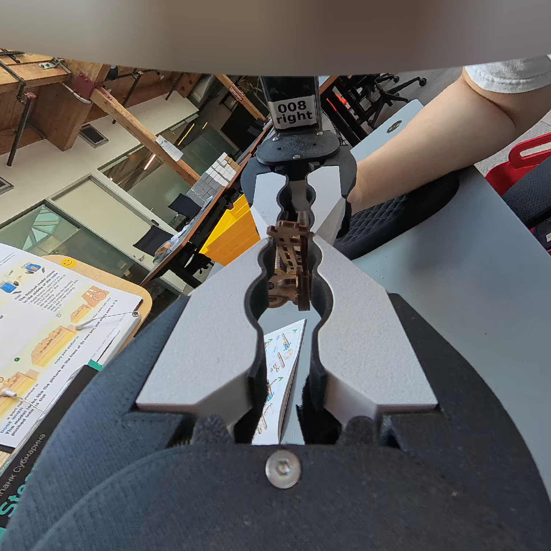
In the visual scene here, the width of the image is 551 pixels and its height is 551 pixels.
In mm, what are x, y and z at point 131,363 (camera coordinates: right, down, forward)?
(-35, 22, 77)

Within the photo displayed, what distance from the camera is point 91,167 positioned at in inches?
201.59

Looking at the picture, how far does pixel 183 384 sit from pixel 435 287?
10.30 inches

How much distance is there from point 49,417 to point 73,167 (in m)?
5.79

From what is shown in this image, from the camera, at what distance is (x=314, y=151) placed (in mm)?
237

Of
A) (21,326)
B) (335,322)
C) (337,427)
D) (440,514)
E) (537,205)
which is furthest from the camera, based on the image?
(21,326)

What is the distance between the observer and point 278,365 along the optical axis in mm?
373

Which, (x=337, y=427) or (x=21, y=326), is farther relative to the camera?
(x=21, y=326)

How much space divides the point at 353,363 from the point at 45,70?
541.2 centimetres

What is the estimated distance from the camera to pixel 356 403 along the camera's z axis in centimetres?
6.6

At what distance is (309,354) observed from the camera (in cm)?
34.6

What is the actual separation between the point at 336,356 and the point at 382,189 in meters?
0.32

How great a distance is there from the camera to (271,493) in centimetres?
4.9

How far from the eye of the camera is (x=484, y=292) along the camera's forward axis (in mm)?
228

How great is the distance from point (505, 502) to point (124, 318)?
628mm

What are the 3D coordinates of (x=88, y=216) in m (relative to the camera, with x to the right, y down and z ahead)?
(-2.923, -0.935, 4.826)

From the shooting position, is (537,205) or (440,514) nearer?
(440,514)

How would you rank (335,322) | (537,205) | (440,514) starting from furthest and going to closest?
1. (537,205)
2. (335,322)
3. (440,514)

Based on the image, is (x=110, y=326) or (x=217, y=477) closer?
(x=217, y=477)

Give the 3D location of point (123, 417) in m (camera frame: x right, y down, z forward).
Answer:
(-0.032, 0.030, 0.065)

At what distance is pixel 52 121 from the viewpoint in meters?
4.60

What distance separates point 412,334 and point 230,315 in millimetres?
52

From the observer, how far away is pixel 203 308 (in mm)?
92
